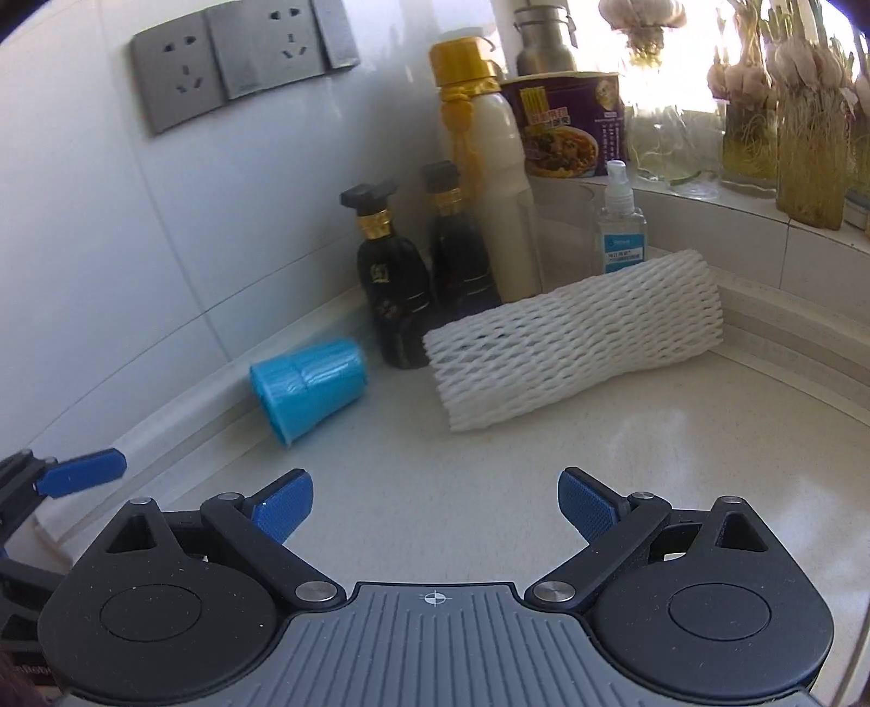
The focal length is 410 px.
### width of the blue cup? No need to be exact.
approximately 51 millimetres

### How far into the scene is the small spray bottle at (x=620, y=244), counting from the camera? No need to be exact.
approximately 267 millimetres

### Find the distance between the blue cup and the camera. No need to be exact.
approximately 267 millimetres

